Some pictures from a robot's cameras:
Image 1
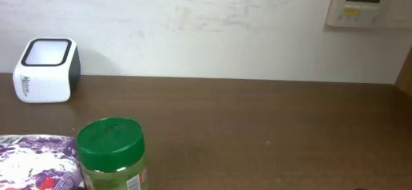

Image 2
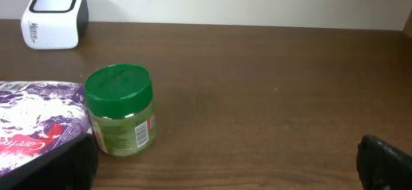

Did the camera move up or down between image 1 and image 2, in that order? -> down
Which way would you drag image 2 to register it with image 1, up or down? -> down
